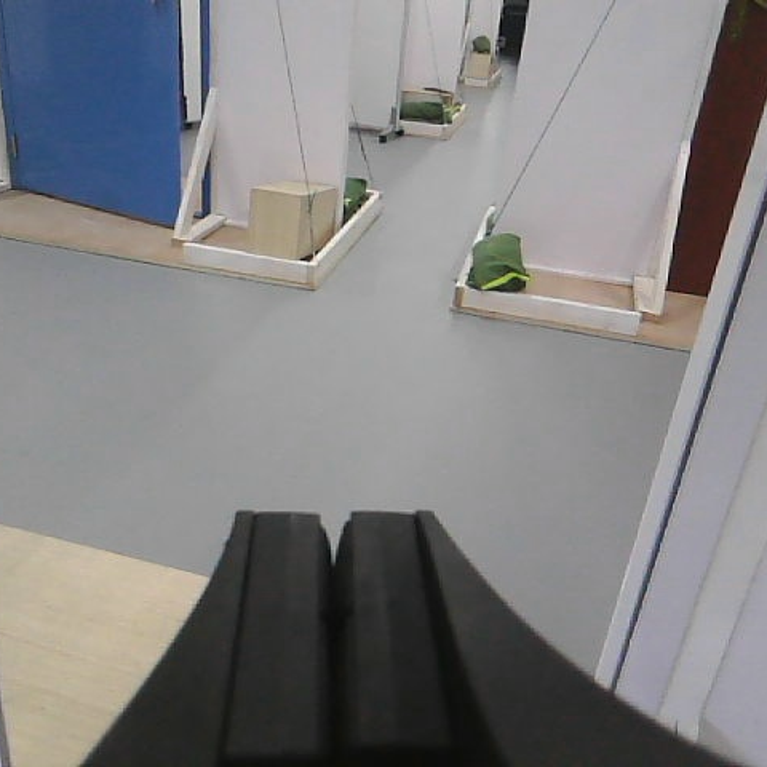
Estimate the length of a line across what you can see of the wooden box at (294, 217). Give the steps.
True size ≈ 28.9 cm
Opposite edges: (294, 182), (294, 258)
Apparent size = 258 − 182 = 76 px
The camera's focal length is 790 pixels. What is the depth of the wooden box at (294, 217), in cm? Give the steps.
Distance = focal length × true size / apparent size = 790 × 28.9 / 76 = 300.4 cm
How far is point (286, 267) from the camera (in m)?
2.94
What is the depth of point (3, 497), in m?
1.71
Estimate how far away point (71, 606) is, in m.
1.42
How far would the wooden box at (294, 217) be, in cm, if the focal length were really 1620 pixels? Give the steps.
Distance = focal length × true size / apparent size = 1620 × 28.9 / 76 = 616.0 cm
